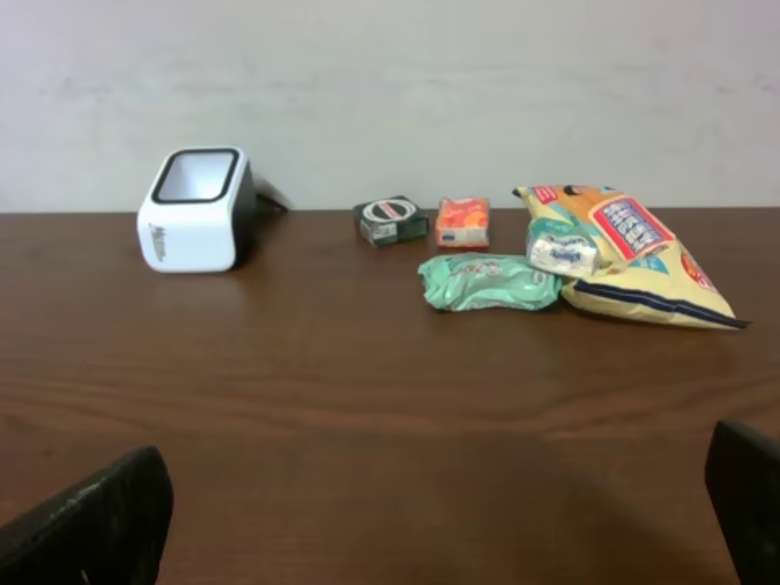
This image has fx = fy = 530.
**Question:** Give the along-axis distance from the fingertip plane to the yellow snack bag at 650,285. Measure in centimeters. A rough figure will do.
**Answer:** Looks like 28 cm.

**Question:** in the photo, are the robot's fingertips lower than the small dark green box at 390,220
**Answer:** Yes.

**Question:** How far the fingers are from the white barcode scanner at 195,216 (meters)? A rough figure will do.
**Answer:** Around 0.43 m to the white barcode scanner at 195,216.

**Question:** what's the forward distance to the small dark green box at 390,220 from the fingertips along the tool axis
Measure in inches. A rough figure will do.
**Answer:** Roughly 17 in ahead of the tips.

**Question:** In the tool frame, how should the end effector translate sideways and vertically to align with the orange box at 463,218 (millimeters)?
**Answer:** The in-plane displacement from the gripper axis to the orange box at 463,218 amounts to 35 mm right and 76 mm down.

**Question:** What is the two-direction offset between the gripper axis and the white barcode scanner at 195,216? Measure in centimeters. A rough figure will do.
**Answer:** To center the white barcode scanner at 195,216 on the tool axis, the gripper moves 21 cm left and 6 cm down.

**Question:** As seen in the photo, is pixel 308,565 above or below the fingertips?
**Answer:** Pixel 308,565 appears below the fingertips in the photo.

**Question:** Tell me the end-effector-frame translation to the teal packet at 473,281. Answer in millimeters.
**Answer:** In the end effector's frame, the offset from the fingertips to the teal packet at 473,281 is 37 mm right, 95 mm down and 308 mm forward.

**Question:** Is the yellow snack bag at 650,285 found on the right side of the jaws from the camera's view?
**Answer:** yes

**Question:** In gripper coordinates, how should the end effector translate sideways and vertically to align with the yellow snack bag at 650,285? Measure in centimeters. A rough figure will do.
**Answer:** In the gripper's own frame, pointing the fingers straight at the yellow snack bag at 650,285 calls for a shift of 16 cm right and 8 cm down.

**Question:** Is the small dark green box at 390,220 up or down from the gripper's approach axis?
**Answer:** In gripper coordinates, the vertical direction toward the small dark green box at 390,220 is down.

